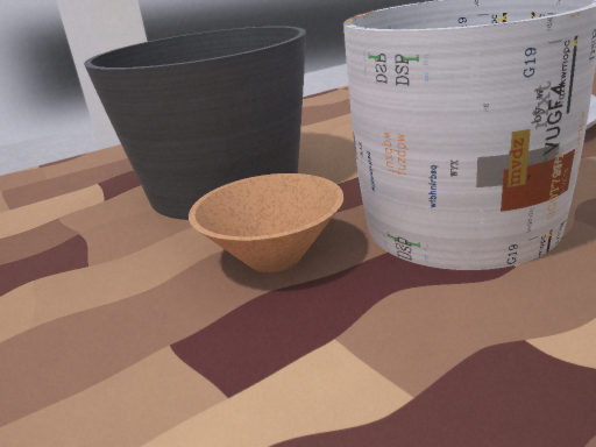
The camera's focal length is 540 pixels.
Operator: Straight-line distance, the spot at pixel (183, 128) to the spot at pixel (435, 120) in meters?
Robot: 0.159
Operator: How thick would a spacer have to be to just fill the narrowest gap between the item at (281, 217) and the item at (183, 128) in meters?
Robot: 0.021
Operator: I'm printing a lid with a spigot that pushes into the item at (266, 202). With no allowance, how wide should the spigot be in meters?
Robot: 0.078
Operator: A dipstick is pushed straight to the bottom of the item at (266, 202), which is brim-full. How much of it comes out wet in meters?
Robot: 0.032
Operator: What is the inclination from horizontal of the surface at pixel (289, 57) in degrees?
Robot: 81
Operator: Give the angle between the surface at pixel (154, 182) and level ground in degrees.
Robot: 79
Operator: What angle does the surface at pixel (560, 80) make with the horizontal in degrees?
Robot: 89
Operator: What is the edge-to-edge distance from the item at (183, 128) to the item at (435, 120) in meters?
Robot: 0.047
